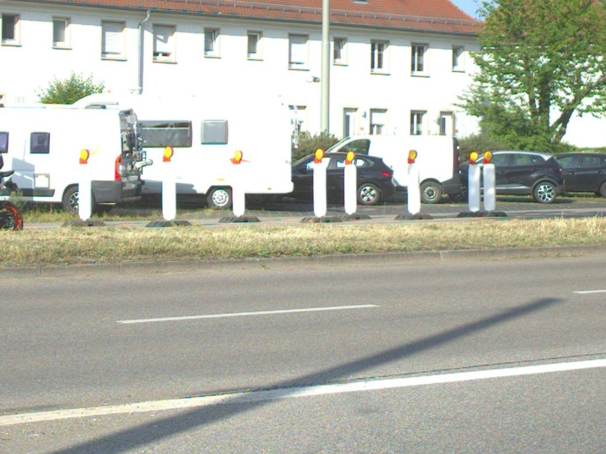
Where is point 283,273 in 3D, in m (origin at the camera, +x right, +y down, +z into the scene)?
(-0.22, 0.51, 22.11)

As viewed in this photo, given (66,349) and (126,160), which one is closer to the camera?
(66,349)

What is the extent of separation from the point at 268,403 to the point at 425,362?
276 cm

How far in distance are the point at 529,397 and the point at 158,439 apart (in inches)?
127

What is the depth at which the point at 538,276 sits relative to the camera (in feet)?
75.0

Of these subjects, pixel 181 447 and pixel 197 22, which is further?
pixel 197 22

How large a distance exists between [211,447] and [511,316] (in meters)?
8.32

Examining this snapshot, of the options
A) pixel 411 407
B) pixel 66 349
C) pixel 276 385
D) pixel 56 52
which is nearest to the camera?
pixel 411 407

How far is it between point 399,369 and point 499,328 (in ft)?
10.2

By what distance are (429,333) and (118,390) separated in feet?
15.0

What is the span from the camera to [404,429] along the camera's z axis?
11.0 meters

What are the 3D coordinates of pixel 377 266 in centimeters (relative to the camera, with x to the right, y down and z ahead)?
(86, 46, 2328)

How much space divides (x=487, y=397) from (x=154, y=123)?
3514 centimetres

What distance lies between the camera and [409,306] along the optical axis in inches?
725

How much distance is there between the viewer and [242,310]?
17.6m

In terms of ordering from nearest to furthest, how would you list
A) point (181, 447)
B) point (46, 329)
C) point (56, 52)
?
1. point (181, 447)
2. point (46, 329)
3. point (56, 52)

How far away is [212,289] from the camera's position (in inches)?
783

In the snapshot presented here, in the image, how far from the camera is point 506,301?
19.3m

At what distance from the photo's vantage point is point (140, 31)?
74.8 meters

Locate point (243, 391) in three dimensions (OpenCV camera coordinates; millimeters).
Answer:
(-360, 991, 12215)

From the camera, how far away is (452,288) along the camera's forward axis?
68.3ft

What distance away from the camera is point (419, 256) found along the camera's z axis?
23785 millimetres

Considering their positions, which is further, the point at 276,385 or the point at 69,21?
the point at 69,21
